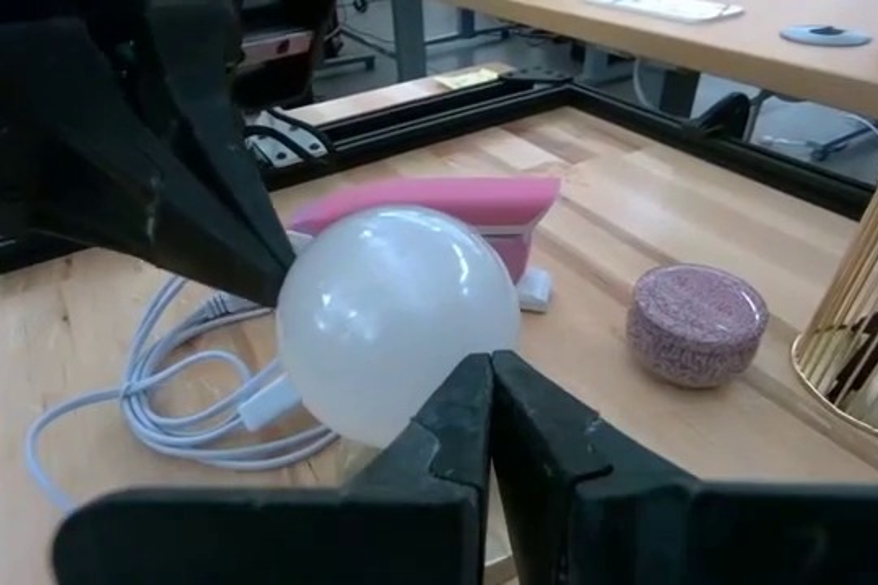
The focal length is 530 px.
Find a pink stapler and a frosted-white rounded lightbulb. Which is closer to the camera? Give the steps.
Pink stapler: at (501, 205), depth: about 26.5 cm
Frosted-white rounded lightbulb: at (397, 294), depth: about 12.7 cm
Depths: 12.7 < 26.5
Answer: frosted-white rounded lightbulb
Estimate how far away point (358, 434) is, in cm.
13.2
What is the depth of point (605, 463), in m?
0.063
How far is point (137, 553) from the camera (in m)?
0.035
